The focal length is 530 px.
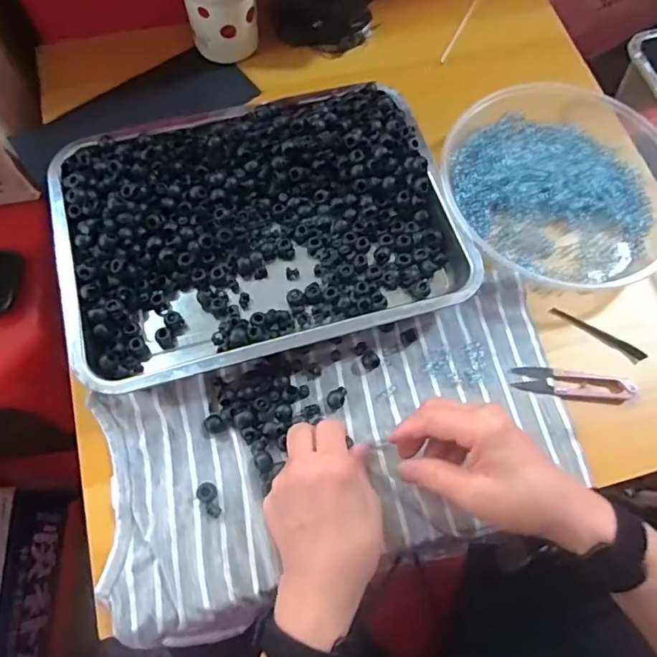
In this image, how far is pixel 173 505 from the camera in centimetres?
41.6

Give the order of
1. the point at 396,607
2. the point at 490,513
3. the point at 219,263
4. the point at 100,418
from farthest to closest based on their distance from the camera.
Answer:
the point at 396,607 > the point at 219,263 > the point at 100,418 > the point at 490,513

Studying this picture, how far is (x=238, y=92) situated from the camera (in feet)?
1.868

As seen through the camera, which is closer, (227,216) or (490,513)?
(490,513)

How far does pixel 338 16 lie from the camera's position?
1.863ft

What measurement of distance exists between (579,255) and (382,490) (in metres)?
0.290

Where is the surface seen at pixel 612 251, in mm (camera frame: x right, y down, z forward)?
(271, -74, 505)

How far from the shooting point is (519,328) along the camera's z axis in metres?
0.475

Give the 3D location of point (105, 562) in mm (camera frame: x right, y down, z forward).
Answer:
(-172, 180, 407)

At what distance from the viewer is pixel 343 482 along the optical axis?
358mm

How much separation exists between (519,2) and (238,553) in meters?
0.658

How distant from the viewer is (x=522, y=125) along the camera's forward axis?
54.9 cm

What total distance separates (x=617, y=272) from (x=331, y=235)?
0.271m

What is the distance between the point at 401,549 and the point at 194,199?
0.351m

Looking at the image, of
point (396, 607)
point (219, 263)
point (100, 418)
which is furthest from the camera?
point (396, 607)

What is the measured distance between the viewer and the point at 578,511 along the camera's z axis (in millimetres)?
328

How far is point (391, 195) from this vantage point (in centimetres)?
49.9

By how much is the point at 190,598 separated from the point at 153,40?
0.570 metres

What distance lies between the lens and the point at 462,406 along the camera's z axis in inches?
14.00

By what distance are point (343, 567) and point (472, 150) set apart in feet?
1.330

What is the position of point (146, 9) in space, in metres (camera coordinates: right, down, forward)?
(-0.187, -0.327, 0.543)

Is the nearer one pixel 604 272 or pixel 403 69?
pixel 604 272

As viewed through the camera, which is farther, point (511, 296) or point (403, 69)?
point (403, 69)
